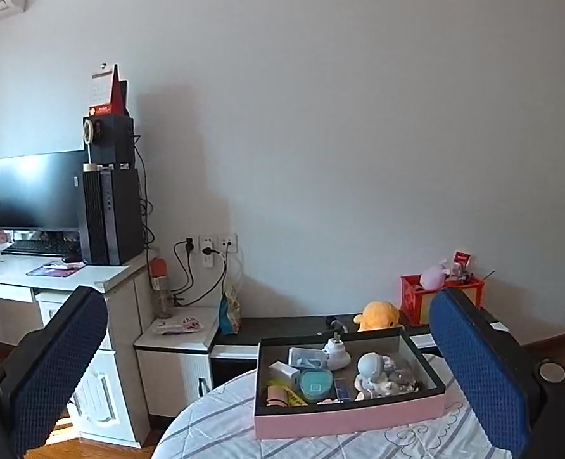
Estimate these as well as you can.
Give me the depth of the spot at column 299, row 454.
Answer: 1.5 ft
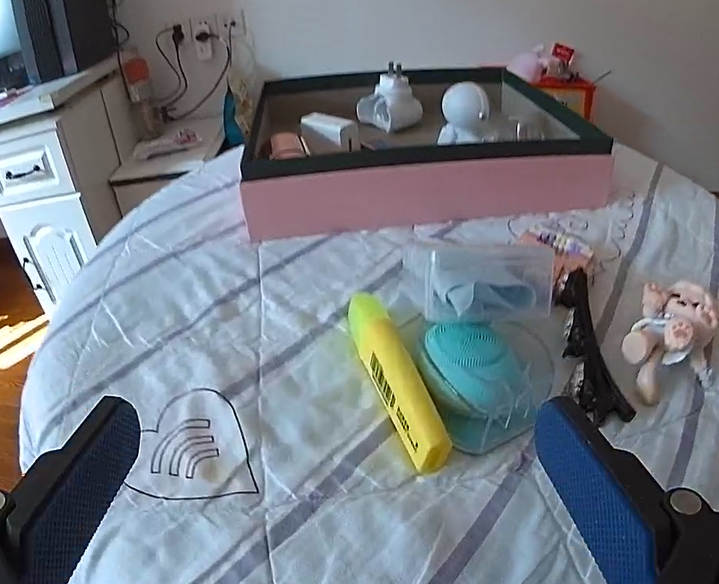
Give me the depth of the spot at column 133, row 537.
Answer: 0.5 ft
